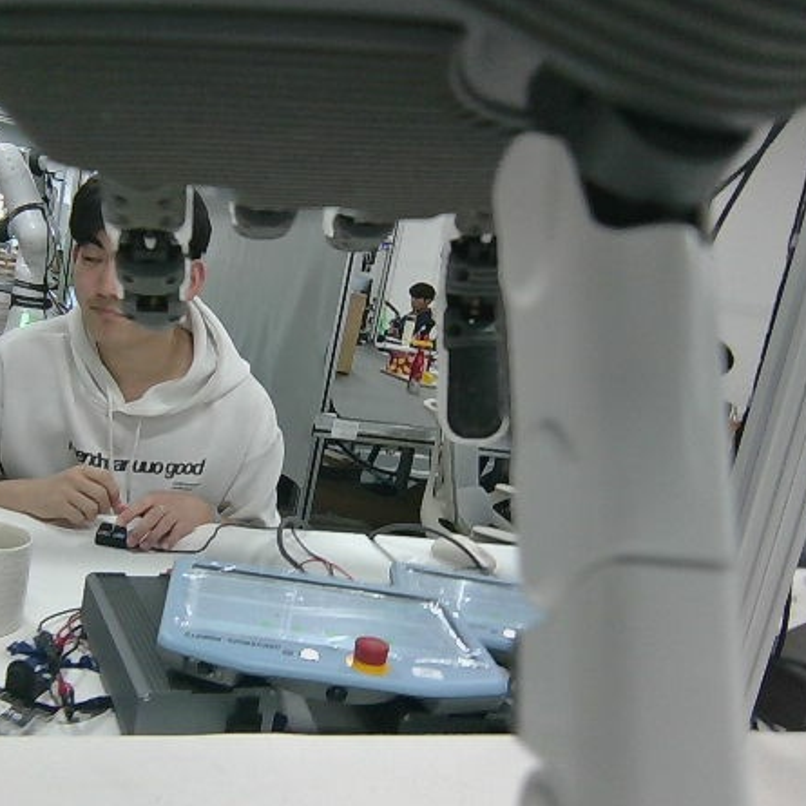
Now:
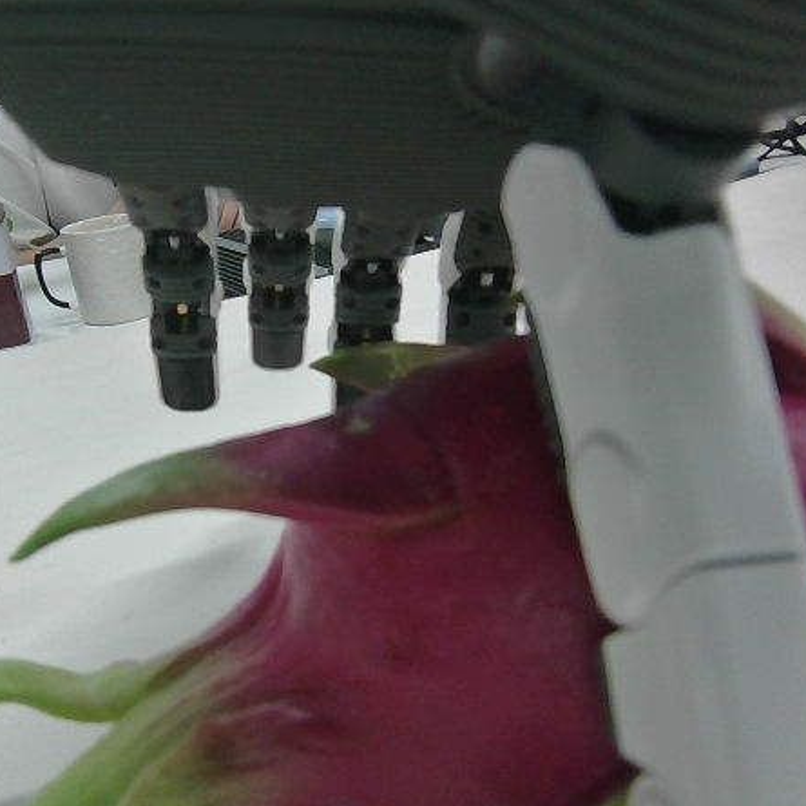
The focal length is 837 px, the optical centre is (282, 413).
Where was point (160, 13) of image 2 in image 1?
on the gripper
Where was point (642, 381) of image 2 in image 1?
moved
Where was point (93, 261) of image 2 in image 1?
out of view
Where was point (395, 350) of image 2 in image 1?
out of view
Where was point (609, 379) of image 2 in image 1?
moved
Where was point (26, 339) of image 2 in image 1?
out of view
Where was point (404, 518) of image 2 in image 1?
out of view
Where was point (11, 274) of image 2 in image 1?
out of view
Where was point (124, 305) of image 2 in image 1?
out of view
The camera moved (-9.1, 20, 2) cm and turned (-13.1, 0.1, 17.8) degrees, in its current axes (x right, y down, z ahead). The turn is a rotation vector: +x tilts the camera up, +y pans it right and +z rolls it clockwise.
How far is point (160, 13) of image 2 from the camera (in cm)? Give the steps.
Same point in image 1: it moves with the camera, so can't triangulate
Depth by eye ≈ 7.2 cm
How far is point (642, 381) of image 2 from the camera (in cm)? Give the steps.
Same point in image 1: it moved, so can't triangulate
Depth by eye ≈ 6.9 cm
